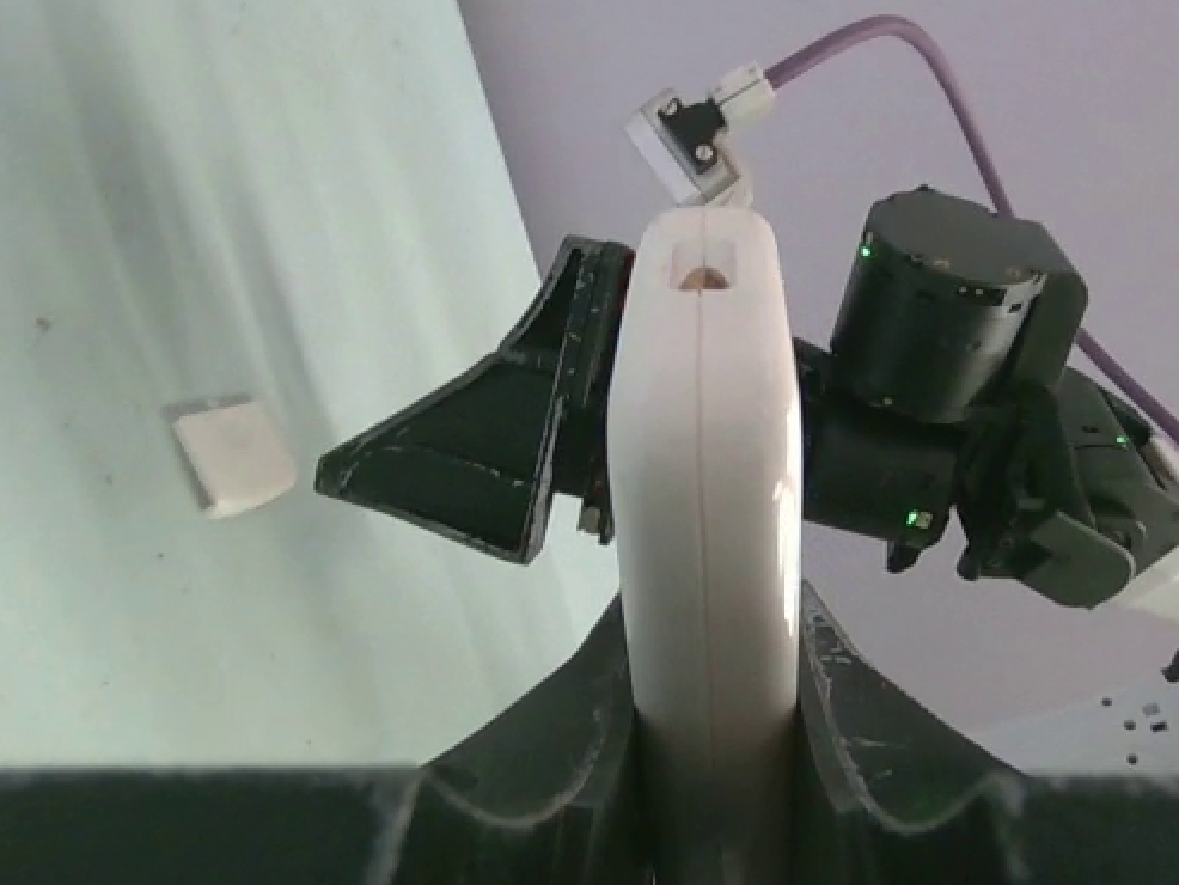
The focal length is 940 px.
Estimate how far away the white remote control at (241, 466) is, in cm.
33.0
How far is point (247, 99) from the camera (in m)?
0.403
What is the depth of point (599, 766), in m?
0.081
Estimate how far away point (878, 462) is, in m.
0.318
